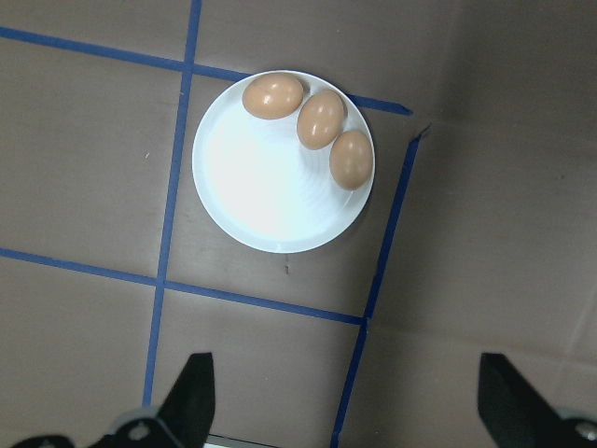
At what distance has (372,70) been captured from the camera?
1.380 ft

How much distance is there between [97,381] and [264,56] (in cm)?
42.2

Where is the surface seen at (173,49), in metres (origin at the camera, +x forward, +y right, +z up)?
(0.423, -0.126, 0.172)

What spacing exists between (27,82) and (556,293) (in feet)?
1.96

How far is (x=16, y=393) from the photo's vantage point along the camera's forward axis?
0.53m

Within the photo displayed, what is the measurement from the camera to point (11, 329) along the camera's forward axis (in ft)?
1.66

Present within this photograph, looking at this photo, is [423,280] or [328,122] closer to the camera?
[328,122]

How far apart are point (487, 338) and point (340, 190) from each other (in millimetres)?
238

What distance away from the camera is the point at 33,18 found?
421 millimetres

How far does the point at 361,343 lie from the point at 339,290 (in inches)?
2.75

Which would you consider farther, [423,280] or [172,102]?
[423,280]

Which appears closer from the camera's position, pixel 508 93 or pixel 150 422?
pixel 150 422

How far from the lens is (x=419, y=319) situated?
483mm

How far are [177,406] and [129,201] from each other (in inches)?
15.37

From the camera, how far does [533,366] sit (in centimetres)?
49.2

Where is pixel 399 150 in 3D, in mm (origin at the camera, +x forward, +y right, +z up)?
(438, 99, 75)

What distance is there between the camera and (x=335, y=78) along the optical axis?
0.42m

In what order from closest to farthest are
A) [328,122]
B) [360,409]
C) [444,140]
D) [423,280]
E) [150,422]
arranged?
[150,422]
[328,122]
[444,140]
[423,280]
[360,409]

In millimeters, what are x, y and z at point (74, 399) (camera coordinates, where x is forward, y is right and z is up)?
(527, -279, -215)

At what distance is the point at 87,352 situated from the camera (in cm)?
51.0

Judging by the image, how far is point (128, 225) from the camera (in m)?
0.47

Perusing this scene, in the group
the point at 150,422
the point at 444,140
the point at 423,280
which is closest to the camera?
the point at 150,422

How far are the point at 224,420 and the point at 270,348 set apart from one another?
0.377ft
